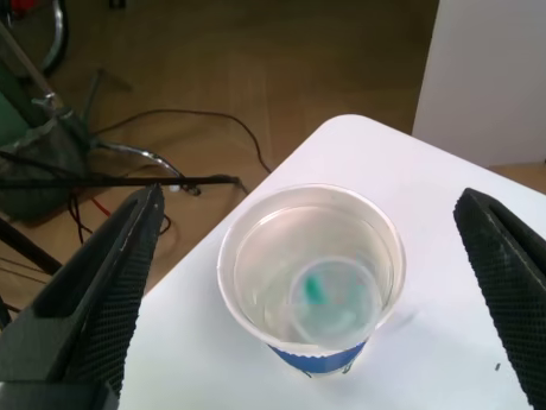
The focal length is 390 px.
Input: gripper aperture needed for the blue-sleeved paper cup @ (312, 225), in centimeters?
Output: Best guess: 7.5 centimeters.
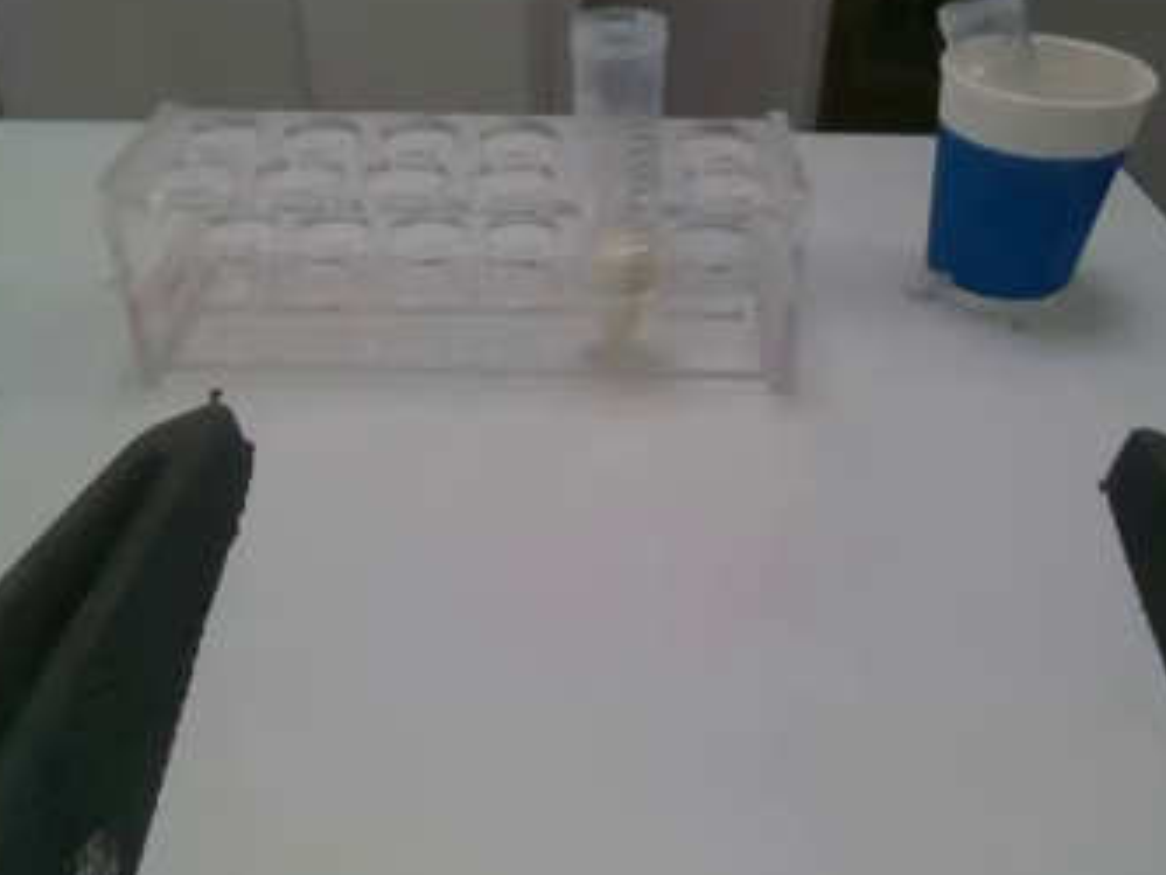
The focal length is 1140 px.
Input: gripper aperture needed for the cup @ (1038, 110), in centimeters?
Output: Best guess: 6.3 centimeters.
